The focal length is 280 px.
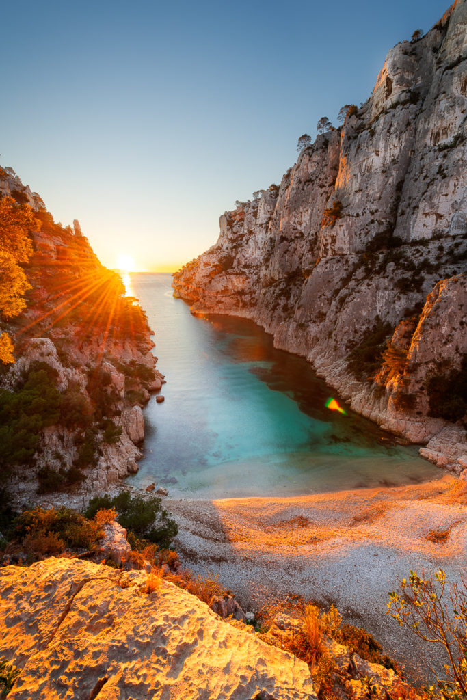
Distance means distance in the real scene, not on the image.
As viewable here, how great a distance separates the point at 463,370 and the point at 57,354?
93.6 ft

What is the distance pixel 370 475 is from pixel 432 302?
15.0 metres

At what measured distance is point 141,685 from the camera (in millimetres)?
3891

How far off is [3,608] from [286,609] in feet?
23.6

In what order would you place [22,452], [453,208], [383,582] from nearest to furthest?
[383,582] < [22,452] < [453,208]

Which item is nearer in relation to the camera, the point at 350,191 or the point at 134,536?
the point at 134,536

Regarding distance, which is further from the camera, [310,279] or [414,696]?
[310,279]

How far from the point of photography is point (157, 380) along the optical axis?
1238 inches

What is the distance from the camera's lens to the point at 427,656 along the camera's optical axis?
722 centimetres

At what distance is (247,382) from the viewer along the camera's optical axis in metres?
34.5

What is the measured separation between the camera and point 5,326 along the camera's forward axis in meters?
17.0

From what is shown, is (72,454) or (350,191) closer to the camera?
(72,454)

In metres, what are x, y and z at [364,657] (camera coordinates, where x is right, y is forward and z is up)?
(3.08, 6.53, -7.21)

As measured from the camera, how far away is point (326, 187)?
47625mm

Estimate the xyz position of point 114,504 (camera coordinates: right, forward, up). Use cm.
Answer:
(-498, 1166, -648)

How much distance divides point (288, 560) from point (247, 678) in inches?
276

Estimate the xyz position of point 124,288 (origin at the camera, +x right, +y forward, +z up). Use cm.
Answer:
(-1912, 4869, 1082)

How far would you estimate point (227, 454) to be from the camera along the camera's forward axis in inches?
810

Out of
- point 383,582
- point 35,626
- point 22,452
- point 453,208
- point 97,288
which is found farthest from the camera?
point 97,288

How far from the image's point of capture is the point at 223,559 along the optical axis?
10.2 metres

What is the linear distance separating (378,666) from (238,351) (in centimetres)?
4122

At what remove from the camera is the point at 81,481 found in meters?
13.7

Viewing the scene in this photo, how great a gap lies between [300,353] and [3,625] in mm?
39757
